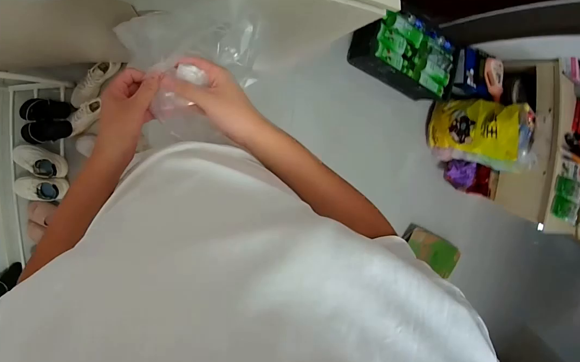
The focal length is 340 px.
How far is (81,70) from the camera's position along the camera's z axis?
3.733 feet

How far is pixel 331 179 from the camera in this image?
438 millimetres

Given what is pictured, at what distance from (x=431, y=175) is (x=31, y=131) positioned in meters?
1.933

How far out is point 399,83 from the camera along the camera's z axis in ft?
5.014

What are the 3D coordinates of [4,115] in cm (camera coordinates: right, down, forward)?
(-128.6, -35.1, 110.9)

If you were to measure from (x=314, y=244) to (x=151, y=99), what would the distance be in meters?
0.278

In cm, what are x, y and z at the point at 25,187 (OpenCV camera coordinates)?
(-111.0, 0.3, 109.4)

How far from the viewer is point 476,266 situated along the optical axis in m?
1.749

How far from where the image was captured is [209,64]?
16.64 inches

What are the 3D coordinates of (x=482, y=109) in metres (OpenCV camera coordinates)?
(0.910, -0.333, 1.334)

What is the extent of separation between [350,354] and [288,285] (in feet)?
0.224

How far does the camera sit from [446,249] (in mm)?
1717

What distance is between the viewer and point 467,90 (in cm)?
141.7

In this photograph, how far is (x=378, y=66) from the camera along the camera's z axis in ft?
4.792

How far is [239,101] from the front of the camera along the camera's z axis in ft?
1.412

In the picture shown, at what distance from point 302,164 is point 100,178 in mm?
251
